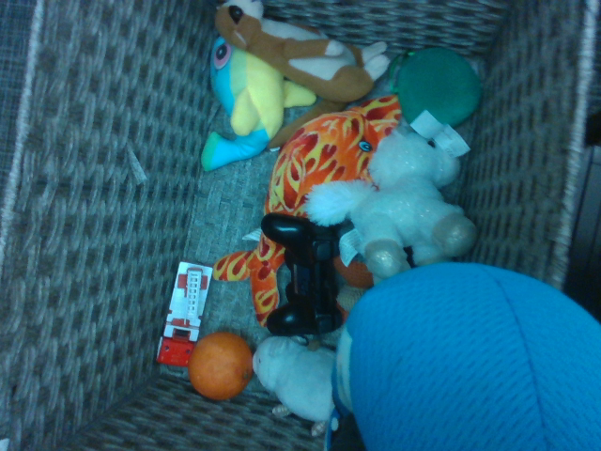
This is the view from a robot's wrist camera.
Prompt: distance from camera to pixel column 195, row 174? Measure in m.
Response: ~0.731 meters

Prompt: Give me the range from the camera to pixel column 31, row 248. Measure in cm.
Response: ~43.8 centimeters

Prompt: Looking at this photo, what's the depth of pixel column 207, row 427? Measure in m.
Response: ~0.615 meters

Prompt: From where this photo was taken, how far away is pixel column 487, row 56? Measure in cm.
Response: ~65.2 centimeters

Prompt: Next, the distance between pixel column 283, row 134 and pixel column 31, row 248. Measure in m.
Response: ~0.352 meters

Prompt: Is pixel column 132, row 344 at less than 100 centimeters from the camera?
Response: Yes

